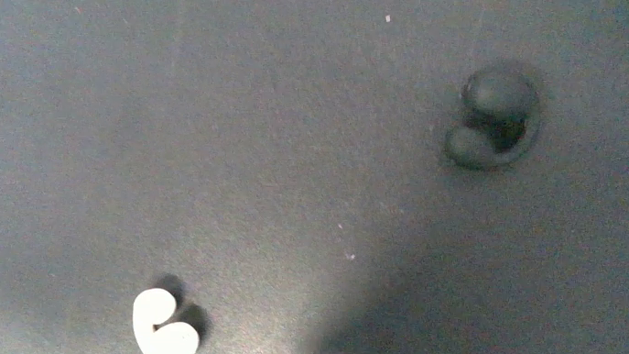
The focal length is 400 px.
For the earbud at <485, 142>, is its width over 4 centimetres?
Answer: no
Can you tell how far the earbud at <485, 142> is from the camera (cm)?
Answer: 10.4 centimetres
